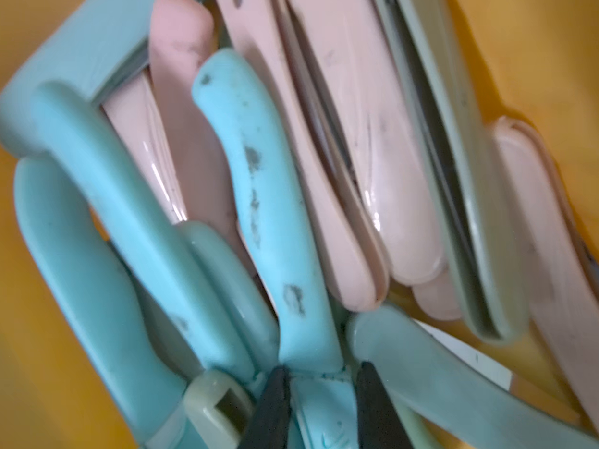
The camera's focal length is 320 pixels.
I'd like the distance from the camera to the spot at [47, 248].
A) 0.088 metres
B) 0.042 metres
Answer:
A
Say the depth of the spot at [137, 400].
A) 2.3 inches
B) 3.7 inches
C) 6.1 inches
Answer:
B
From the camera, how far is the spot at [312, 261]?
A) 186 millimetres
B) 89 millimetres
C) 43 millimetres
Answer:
B
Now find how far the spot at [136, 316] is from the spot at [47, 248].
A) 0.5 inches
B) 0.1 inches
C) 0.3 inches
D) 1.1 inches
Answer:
D
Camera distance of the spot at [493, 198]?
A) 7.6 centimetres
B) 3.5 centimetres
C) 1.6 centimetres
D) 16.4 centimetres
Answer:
A
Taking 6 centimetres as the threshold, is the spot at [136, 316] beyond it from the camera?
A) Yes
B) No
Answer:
A
